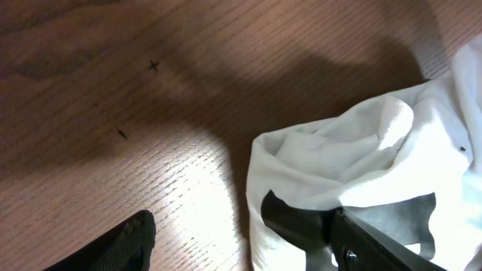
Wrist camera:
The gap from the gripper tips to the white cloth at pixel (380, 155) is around 69 millimetres.
